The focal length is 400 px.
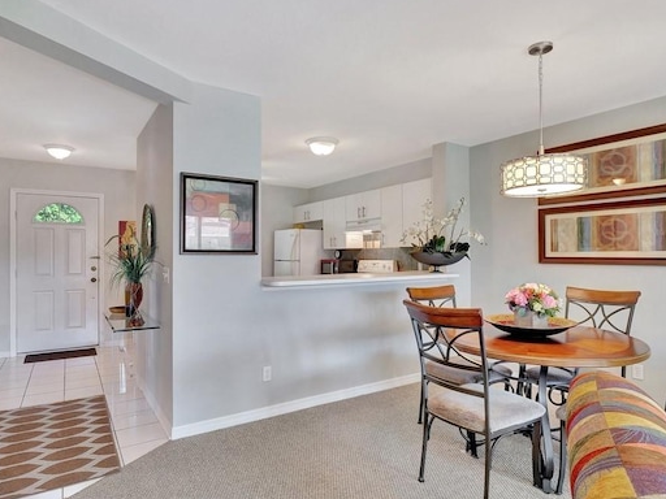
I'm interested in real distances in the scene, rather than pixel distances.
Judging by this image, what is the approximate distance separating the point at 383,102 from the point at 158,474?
9.70ft

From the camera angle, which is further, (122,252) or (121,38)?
(122,252)

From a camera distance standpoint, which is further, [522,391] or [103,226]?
[103,226]

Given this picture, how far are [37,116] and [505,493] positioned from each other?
435 cm

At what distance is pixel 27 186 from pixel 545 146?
19.3 ft

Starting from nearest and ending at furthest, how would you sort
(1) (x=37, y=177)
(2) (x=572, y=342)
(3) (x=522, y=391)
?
1. (2) (x=572, y=342)
2. (3) (x=522, y=391)
3. (1) (x=37, y=177)

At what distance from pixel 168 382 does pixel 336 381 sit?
137 centimetres

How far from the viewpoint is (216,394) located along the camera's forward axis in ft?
9.23

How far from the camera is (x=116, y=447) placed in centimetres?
252

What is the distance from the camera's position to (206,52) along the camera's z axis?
2.39 m

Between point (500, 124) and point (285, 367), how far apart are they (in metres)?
2.86

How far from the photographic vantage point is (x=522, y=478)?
2.19 meters

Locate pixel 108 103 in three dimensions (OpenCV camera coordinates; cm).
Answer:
(-173, -113, 309)

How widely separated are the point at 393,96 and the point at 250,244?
1.56 meters

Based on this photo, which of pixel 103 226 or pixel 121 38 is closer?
pixel 121 38

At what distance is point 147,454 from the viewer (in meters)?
2.43

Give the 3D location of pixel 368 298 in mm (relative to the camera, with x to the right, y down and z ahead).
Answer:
(319, 440, 3610)

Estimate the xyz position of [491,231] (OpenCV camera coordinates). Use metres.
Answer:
(1.63, -0.18, 4.21)

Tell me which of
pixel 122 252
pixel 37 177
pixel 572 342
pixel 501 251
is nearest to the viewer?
pixel 572 342

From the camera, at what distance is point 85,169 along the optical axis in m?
5.26

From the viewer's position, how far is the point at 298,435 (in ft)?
8.87

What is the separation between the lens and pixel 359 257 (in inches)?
251

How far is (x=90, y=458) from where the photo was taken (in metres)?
2.38
